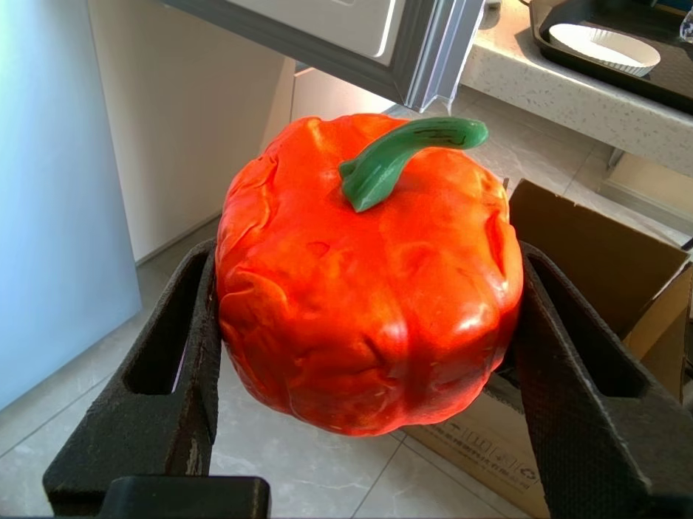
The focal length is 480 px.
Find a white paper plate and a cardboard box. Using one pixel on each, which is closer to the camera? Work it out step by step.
White paper plate: pixel (595, 43), depth ≈ 49.1 cm
Cardboard box: pixel (624, 268), depth ≈ 105.1 cm
Compare the depths: 49.1 < 105.1
Closer to the camera: white paper plate
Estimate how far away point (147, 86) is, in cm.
92.6
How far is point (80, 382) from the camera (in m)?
1.041
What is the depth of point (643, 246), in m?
1.002
